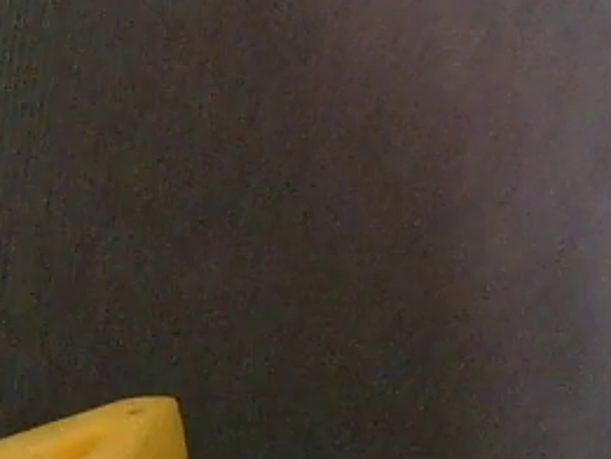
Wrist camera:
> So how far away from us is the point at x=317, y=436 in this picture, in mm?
Around 128 mm.
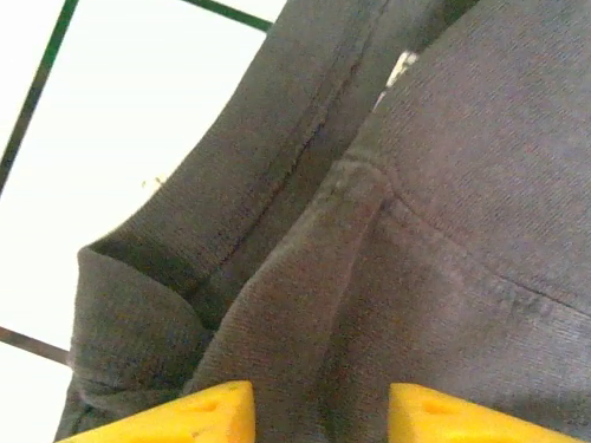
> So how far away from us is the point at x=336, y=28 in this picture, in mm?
Around 120 mm.
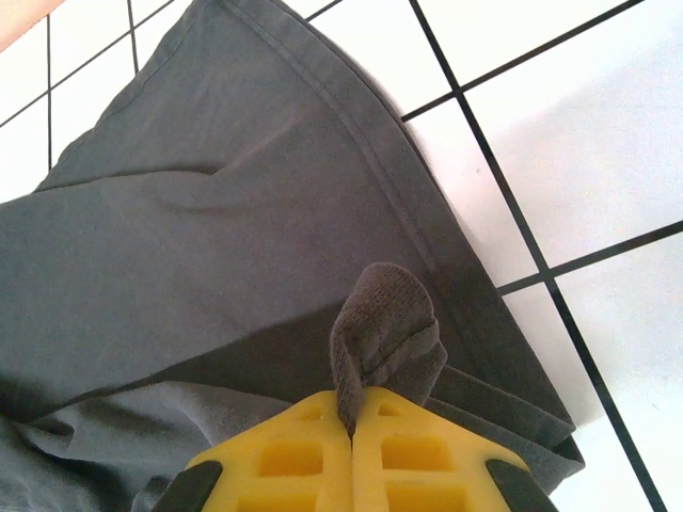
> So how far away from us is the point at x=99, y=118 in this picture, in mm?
Around 322 mm.
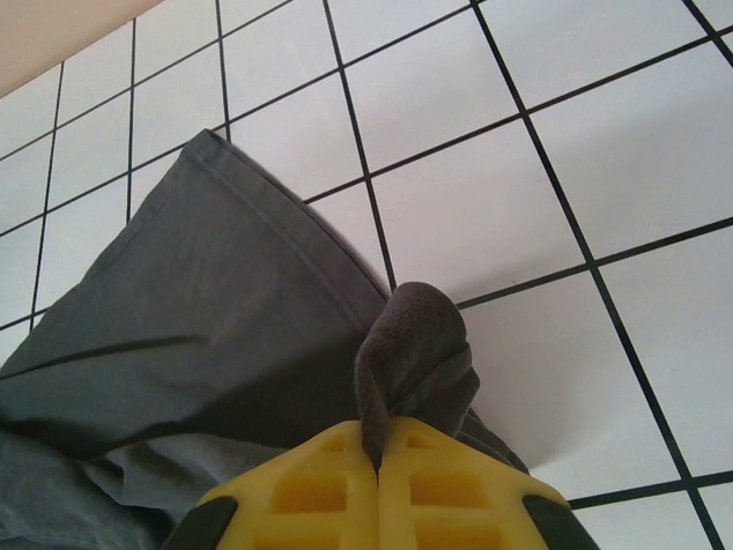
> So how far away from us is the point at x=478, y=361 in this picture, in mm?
Around 227 mm.
